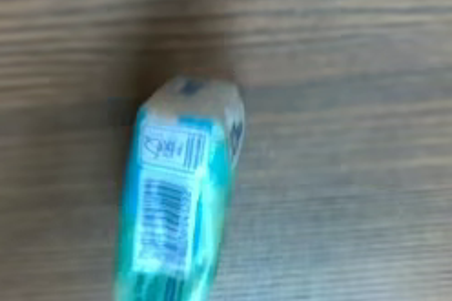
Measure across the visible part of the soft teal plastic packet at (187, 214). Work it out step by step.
Actual span ~ 2.8 cm
Opposite edges: (123, 202), (223, 222)
Span in the image = sqrt((223 - 123)**2 + (222 - 202)**2) = 102 px
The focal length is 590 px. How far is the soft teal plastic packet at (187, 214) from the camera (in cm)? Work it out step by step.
Distance from the camera = focal length * actual span / span in the image = 590 * 2.8 / 102 = 16.2 cm
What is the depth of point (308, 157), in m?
0.210
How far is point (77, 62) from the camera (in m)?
0.200
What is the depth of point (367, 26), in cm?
19.6
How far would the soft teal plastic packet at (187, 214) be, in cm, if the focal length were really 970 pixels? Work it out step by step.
Distance from the camera = focal length * actual span / span in the image = 970 * 2.8 / 102 = 26.6 cm
